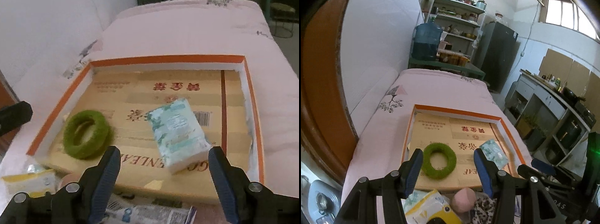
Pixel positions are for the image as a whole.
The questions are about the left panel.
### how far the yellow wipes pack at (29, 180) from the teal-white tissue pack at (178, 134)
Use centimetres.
18.9 cm

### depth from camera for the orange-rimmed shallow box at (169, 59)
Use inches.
12.9 in

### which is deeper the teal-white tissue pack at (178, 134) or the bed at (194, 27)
the bed

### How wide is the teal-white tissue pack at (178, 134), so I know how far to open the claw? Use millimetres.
51 mm

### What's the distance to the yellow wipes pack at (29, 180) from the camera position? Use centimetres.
17.0 cm

